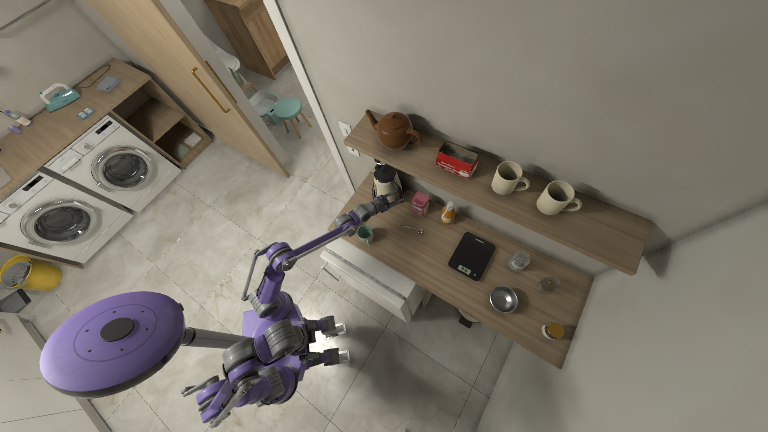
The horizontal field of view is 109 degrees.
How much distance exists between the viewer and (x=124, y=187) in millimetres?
2688

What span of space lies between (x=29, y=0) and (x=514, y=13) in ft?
11.800

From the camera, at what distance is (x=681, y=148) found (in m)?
0.672

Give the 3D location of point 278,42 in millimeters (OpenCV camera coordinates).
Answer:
(-1292, -2125, 3426)

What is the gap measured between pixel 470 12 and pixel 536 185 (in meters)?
0.591

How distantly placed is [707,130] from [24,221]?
12.956ft

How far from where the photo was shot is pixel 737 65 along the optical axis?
0.509m

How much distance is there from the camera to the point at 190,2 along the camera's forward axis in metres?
2.995

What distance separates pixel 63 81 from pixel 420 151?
3429 millimetres

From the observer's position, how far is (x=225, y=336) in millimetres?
1002

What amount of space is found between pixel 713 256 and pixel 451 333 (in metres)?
1.613

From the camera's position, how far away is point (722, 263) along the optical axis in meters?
0.695

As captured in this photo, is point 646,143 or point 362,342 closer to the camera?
point 646,143

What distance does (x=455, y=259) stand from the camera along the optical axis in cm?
141.9

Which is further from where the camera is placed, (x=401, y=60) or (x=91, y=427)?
(x=91, y=427)

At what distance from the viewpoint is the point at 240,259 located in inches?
101.59

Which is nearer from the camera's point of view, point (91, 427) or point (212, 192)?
point (91, 427)

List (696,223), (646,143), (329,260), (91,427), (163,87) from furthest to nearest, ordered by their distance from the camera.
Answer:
(163,87)
(91,427)
(329,260)
(696,223)
(646,143)

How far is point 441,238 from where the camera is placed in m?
1.495

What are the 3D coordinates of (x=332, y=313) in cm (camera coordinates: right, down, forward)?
(-41.8, 79.1, 226.9)

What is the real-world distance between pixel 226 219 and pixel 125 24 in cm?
161.8

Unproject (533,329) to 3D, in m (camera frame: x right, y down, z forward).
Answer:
(0.672, 0.510, 1.257)

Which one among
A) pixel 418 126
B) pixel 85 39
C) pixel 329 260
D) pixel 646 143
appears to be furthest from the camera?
pixel 85 39
